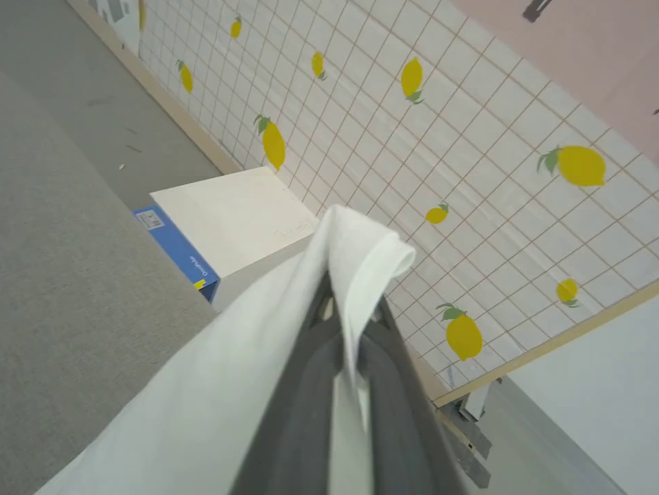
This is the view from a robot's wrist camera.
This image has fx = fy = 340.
Pixel <123, 332> has a depth from the camera of 10.1 inches.
From the lens, pixel <480, 423> is about 32.3 inches away.
The front-to-back separation from the lemon-patterned tiled wall at <420, 124> back to pixel <583, 344> is 4.6 inches.
The z-distance from the camera to pixel <596, 474> is 30.5 inches.
